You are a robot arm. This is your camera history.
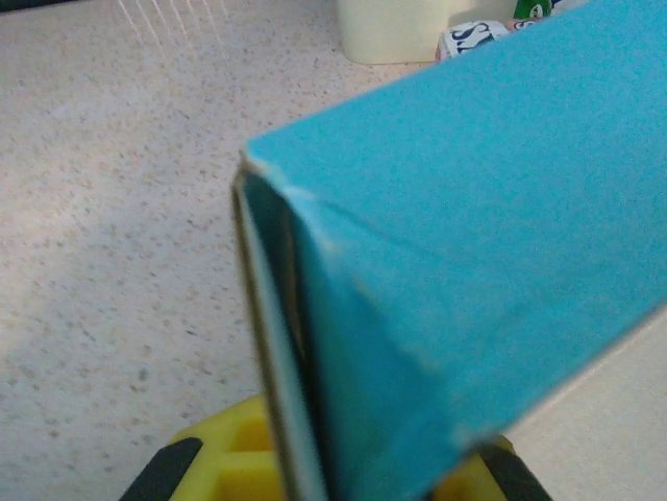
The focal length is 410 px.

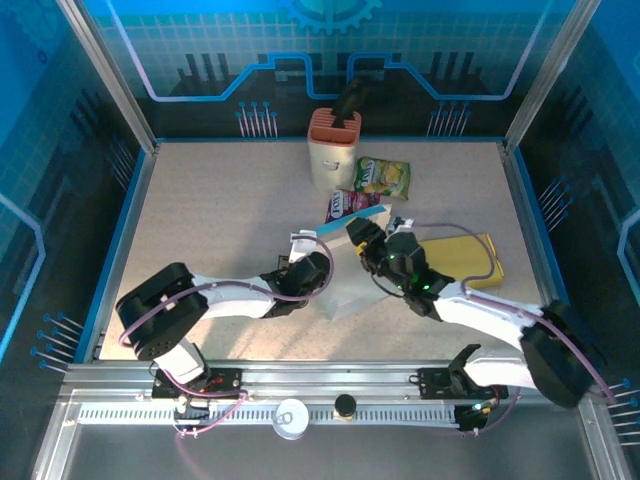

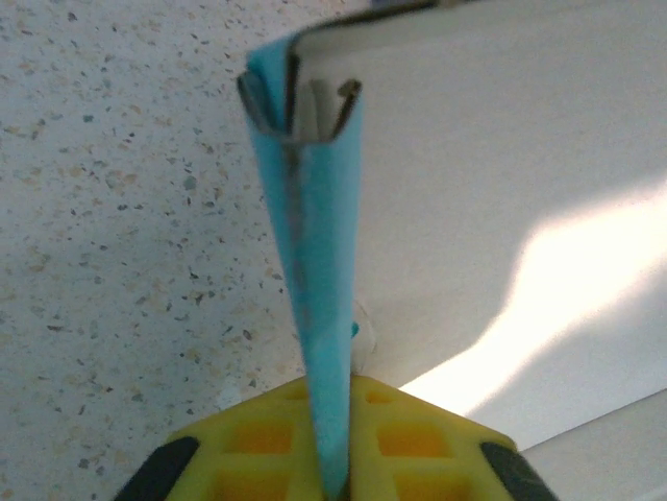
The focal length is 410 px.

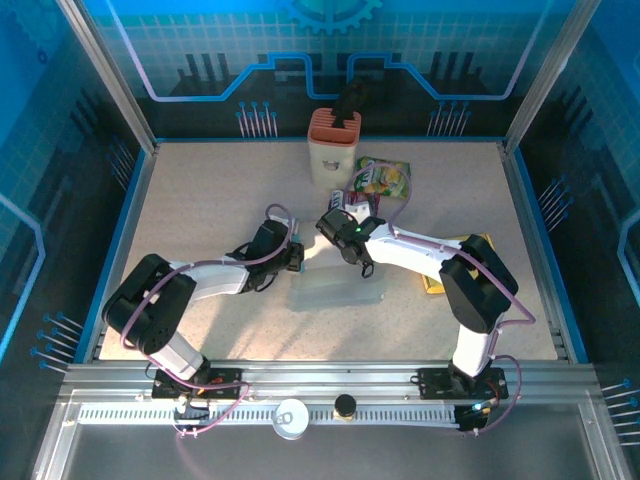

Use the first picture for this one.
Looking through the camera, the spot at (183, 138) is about 0.272 m away.
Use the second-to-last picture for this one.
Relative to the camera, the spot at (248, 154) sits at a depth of 0.146 m.
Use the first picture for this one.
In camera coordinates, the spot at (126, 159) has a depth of 0.267 m.
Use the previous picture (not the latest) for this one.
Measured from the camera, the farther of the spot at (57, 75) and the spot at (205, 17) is the spot at (205, 17).
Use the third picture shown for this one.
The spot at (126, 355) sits 0.117 m from the camera.
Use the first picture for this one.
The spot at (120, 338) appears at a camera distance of 0.193 m.
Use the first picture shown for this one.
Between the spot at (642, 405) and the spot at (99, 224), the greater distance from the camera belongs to the spot at (99, 224).
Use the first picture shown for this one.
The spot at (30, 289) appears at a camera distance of 0.216 m.
